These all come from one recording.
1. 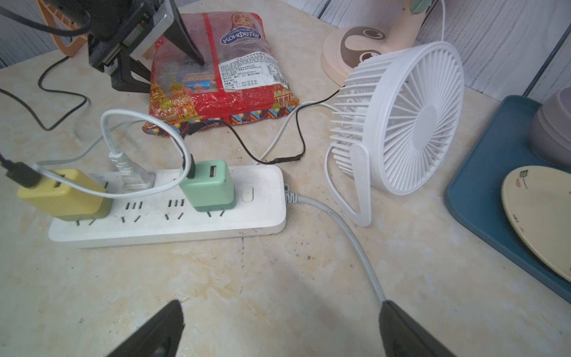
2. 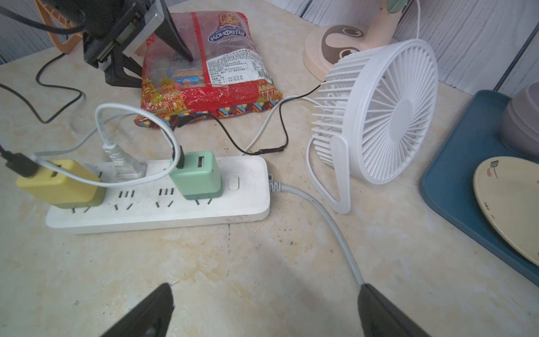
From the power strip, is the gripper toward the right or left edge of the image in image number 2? right
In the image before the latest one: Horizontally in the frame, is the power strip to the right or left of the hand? left
